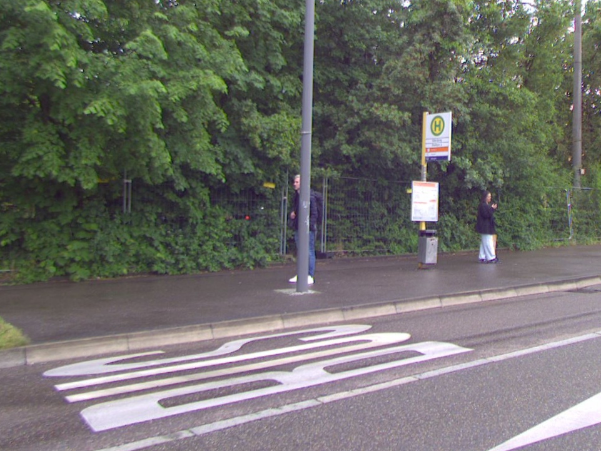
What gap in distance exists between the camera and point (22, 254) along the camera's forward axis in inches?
470

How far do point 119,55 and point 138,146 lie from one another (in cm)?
139

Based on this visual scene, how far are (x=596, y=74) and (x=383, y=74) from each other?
46.5ft

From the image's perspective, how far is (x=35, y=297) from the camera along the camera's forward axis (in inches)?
380

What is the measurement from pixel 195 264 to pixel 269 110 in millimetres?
3876

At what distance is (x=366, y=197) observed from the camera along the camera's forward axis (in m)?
19.1

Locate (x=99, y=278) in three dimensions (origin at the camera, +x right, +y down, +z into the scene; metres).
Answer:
(-3.55, 0.91, 11.78)

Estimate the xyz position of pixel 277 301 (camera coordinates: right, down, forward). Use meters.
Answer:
(-0.30, 1.05, 9.20)

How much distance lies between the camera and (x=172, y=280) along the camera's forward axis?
486 inches

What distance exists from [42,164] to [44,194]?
62.8 inches

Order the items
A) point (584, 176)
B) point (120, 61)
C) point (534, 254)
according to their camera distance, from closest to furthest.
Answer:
point (120, 61) < point (534, 254) < point (584, 176)

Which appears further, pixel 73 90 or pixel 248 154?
pixel 248 154

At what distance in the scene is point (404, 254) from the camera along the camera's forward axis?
1618cm

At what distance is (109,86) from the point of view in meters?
10.0

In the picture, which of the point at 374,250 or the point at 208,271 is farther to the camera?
the point at 374,250

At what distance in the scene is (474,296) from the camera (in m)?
10.4

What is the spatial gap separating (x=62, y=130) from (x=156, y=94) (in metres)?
1.83

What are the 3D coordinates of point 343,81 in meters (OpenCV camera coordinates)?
(1.12, -3.59, 16.04)

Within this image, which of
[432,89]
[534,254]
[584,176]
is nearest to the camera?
[432,89]

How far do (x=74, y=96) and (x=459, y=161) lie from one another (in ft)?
33.9

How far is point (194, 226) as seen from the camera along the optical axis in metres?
13.6

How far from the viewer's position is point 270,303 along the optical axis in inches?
361

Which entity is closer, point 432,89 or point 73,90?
point 73,90
